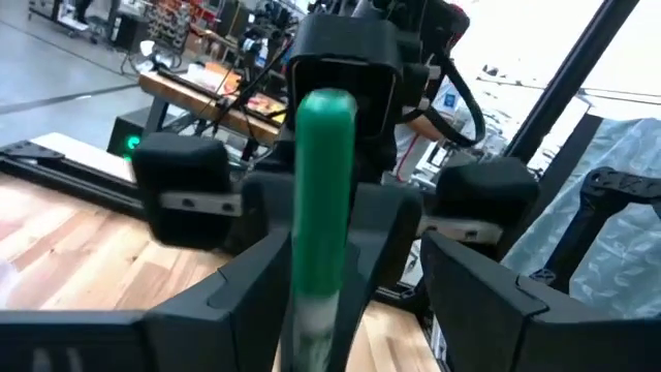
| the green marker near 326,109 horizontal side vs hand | left |
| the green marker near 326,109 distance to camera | 6cm |
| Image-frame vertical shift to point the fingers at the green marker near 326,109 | up |
